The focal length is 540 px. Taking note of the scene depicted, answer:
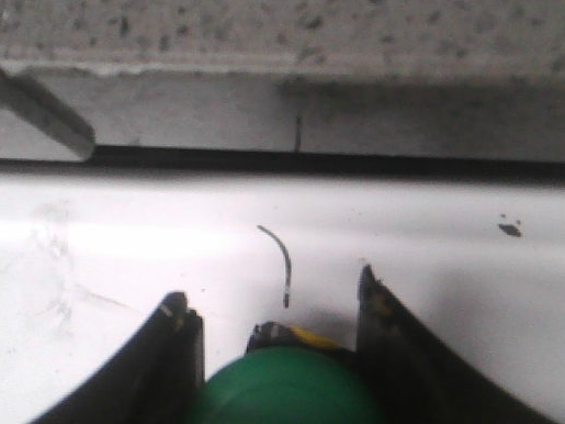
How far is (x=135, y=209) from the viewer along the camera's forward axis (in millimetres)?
186

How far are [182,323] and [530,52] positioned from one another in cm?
7.4

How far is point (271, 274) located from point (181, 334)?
0.082m

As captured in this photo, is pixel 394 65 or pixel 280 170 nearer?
pixel 394 65

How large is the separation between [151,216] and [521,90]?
5.04 inches

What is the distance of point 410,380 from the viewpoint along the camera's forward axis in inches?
3.21

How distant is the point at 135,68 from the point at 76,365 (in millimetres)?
120

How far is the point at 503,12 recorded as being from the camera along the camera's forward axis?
0.087 meters

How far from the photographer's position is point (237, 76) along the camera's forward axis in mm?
90

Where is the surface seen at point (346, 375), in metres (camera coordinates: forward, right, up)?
(0.098, 0.011, -0.029)

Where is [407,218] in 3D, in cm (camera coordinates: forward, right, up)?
(17.7, 4.1, -0.2)

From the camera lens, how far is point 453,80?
89 millimetres

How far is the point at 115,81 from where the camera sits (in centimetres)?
9.5

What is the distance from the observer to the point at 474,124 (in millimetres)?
108

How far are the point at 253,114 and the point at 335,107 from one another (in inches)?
0.67

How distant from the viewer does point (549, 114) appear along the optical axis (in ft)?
0.332

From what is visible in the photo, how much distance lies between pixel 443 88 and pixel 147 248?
4.77 inches

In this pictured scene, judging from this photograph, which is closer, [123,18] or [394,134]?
[123,18]

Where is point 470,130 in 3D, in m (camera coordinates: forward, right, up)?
(0.113, 0.039, 0.017)

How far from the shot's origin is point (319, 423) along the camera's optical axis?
91 mm

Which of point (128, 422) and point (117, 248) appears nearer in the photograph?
point (128, 422)

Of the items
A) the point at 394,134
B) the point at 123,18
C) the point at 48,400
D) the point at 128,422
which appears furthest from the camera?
the point at 48,400

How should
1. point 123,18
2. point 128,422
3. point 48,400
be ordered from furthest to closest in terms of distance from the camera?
point 48,400 → point 123,18 → point 128,422
